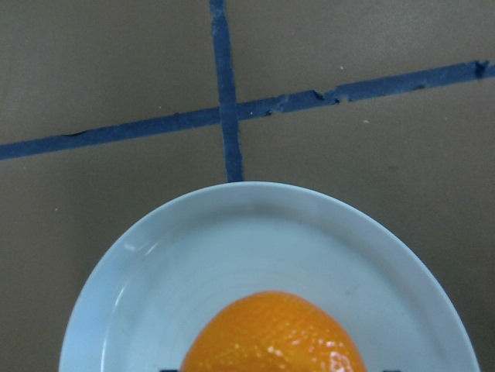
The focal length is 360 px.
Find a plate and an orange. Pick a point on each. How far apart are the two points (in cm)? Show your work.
Plate: pixel (231, 240), depth: about 18.3 cm
Orange: pixel (271, 335), depth: about 13.4 cm
Difference across the image: about 3.3 cm
Depth difference = 18.3 - 13.4 = 4.9 cm
Straight-line distance = sqrt(difference across the image^2 + depth difference^2) = sqrt(3.3^2 + 4.9^2) = 5.9 cm
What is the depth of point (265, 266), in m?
0.178
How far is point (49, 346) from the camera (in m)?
0.200
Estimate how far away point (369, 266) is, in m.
0.166
